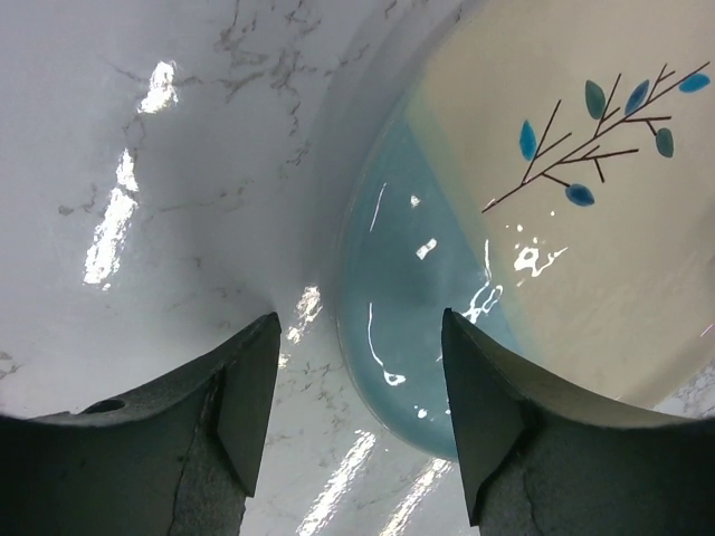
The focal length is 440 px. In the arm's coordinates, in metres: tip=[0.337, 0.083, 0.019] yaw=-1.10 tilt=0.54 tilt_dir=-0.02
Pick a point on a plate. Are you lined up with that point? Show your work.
Plate: at (581, 223)
Going straight down, the gripper lands at: (352, 312)
Gap right in the image: about 0.091 m
Gap up in the image: about 0.025 m
Image right, in the arm's axes = (cos(yaw), sin(yaw)) = (cos(-1.10), sin(-1.10)) = (0.454, -0.891)
Image up, in the arm's axes = (-sin(yaw), cos(yaw)) = (0.891, 0.454)
Move = gap right * image right + gap up * image up = 0.091 * (0.454, -0.891) + 0.025 * (0.891, 0.454) = (0.064, -0.070) m
New position = tip + move = (0.337, 0.083) + (0.064, -0.070) = (0.401, 0.013) m
Distance to move = sqrt(0.064^2 + (-0.070)^2) = 0.095 m
Lined up (within 0.02 m)? 0.095 >= 0.02, so no
